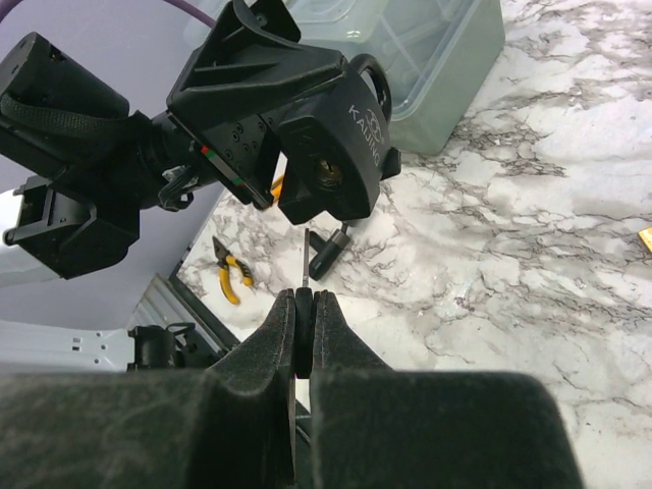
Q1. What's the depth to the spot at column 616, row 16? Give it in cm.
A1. 44.4 cm

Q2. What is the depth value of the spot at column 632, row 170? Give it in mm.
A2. 381 mm

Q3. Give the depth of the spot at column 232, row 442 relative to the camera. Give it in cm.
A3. 4.7 cm

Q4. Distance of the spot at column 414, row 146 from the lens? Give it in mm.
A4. 507 mm

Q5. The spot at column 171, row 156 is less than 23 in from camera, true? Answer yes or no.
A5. yes

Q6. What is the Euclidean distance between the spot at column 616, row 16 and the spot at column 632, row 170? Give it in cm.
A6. 19.8 cm

